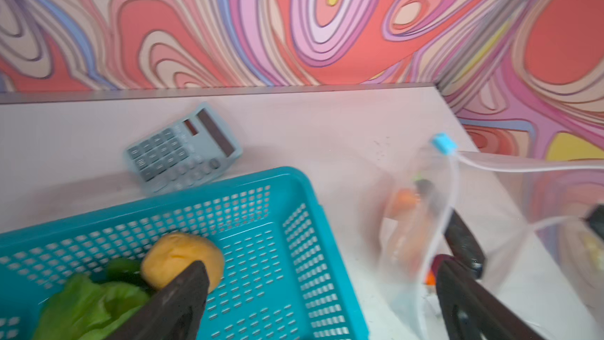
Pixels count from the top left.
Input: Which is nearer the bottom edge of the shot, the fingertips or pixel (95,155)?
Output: The fingertips
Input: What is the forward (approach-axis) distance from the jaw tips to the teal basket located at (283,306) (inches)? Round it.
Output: 5 inches
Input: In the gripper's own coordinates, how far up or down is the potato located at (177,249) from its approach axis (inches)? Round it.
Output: Down: 5 inches
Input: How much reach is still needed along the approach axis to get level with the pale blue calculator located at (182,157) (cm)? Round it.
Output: 27 centimeters
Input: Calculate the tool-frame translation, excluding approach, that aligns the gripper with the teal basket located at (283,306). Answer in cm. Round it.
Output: Left: 5 centimeters, down: 25 centimeters
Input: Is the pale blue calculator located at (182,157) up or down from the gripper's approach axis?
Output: Down
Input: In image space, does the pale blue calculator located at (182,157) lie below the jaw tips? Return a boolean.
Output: False
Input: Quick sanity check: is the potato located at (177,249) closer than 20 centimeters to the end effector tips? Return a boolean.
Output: False
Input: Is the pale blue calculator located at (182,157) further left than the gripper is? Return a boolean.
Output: True
